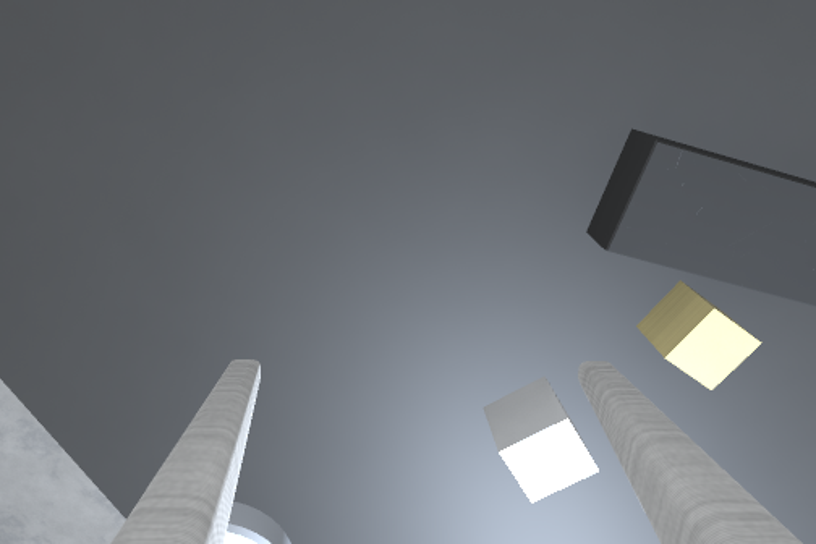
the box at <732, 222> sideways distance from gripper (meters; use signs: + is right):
0.16
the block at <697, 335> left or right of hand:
right
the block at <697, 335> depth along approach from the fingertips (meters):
0.18
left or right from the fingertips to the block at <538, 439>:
right
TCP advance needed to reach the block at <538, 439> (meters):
0.17
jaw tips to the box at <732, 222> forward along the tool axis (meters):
0.18
